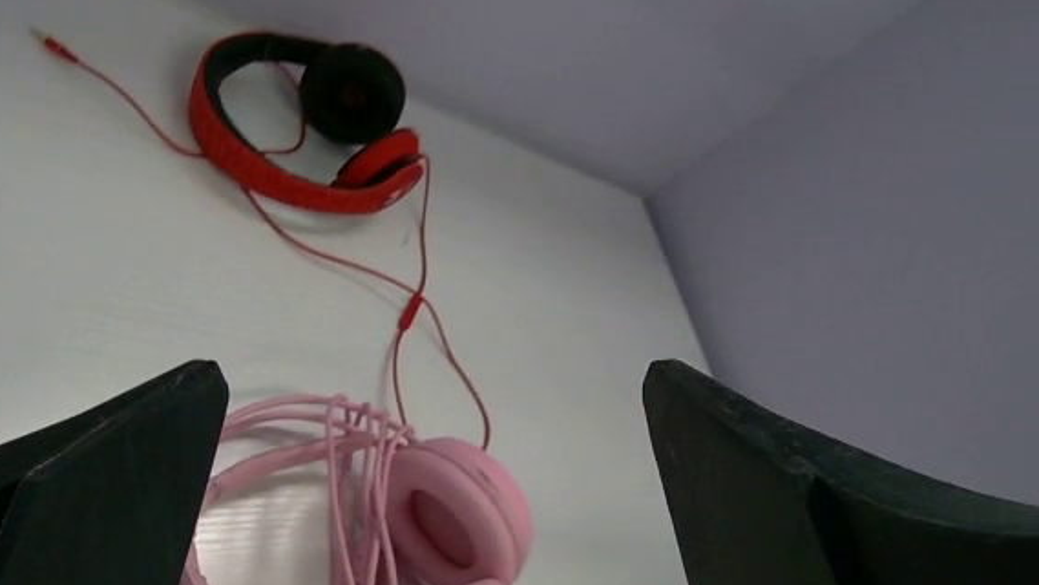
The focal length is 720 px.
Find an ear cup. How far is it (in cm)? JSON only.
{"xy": [395, 148], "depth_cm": 55.6}
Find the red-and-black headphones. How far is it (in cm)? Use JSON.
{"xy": [351, 88], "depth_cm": 60.8}
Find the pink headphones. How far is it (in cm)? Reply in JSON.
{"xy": [428, 509], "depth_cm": 44.2}
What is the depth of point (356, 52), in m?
0.59
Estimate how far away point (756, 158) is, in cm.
90.7
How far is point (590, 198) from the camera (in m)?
0.91
